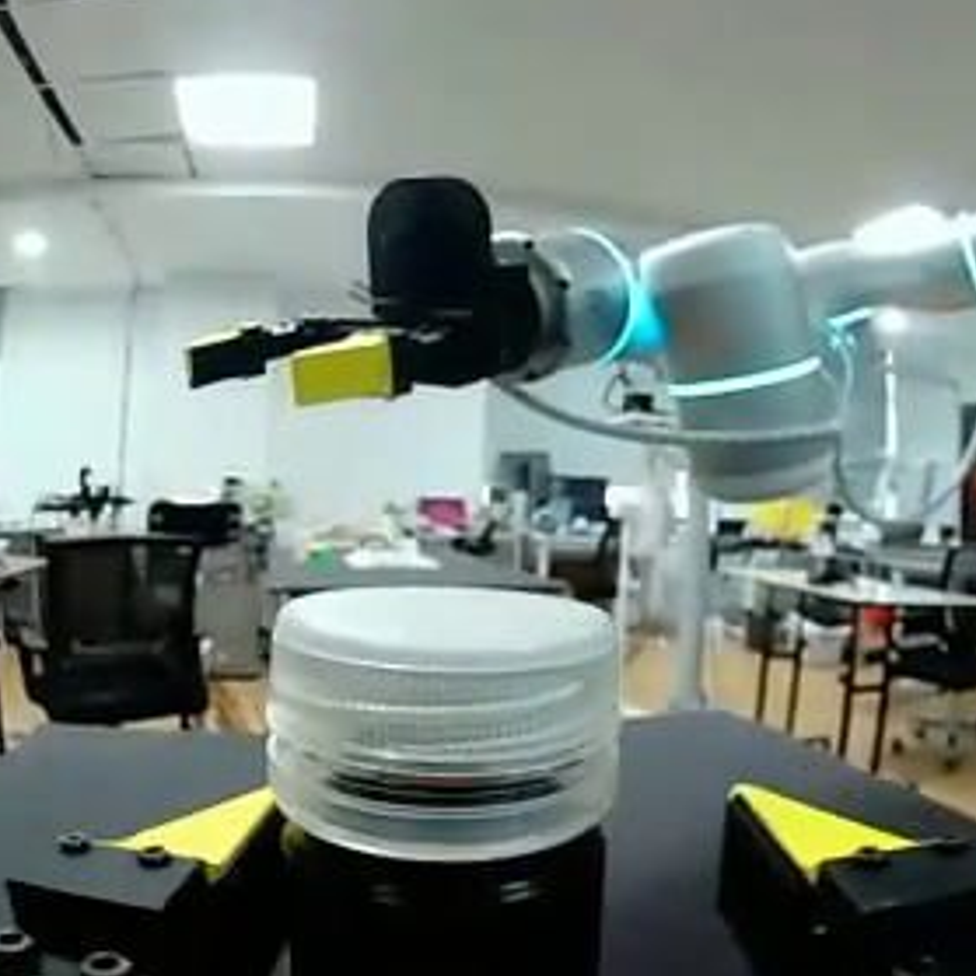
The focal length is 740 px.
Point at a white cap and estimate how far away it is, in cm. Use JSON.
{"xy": [446, 722], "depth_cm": 7.3}
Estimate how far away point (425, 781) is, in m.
0.072
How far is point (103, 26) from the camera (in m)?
1.789
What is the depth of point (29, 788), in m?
0.418
